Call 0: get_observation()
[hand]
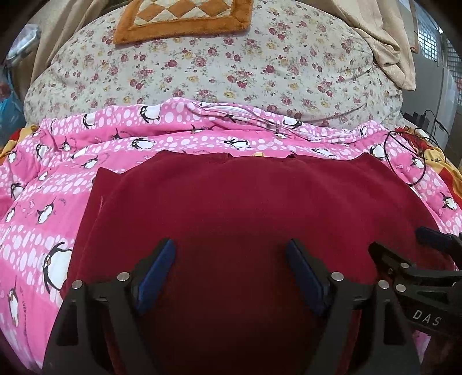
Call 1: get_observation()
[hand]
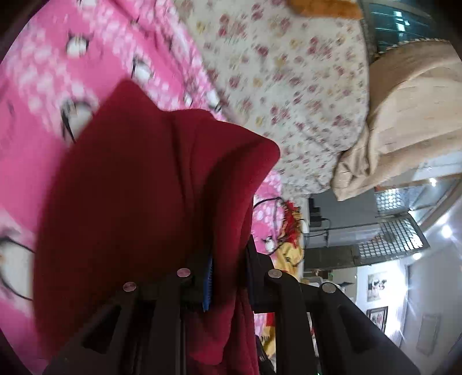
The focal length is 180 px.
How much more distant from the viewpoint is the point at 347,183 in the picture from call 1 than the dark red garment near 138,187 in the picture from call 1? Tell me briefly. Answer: About 22 inches.
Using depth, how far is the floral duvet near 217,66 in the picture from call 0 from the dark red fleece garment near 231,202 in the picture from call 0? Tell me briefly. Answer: Best guess: 16 inches.
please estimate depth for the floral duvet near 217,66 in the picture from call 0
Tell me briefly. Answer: Approximately 15 inches.
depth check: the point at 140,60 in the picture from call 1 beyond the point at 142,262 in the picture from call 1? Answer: Yes.
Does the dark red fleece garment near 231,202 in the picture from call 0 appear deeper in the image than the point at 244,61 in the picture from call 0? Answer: No.
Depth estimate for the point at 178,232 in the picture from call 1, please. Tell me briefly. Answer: I'd say 5 inches.
